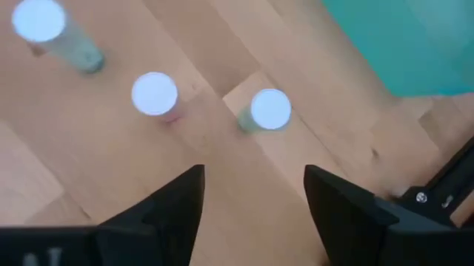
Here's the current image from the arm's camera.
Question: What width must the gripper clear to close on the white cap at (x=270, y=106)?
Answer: 2.4 cm

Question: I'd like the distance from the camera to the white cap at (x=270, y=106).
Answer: 14.4 cm

